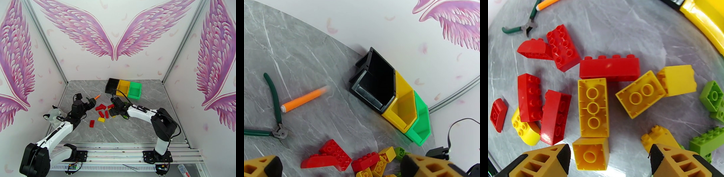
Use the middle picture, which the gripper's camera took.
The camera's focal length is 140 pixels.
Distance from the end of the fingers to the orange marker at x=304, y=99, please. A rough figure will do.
8 inches
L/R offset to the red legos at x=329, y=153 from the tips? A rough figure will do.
Left: 1 inch
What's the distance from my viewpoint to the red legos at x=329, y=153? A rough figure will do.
10 inches
